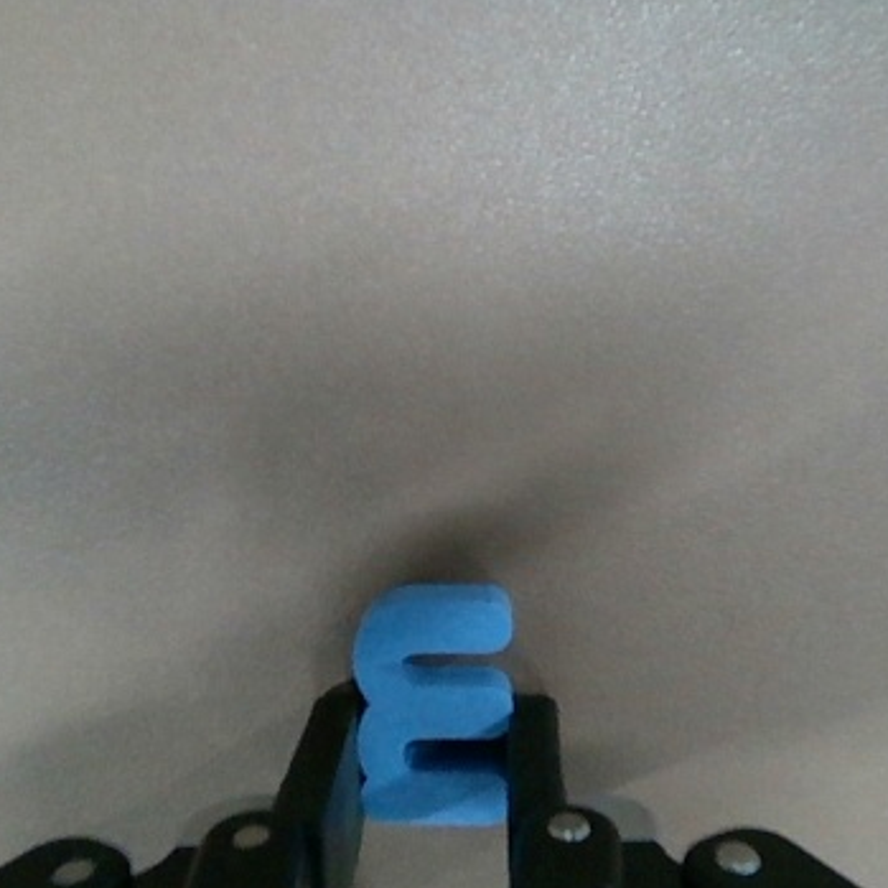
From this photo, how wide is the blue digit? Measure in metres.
0.021
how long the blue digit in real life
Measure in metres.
0.036
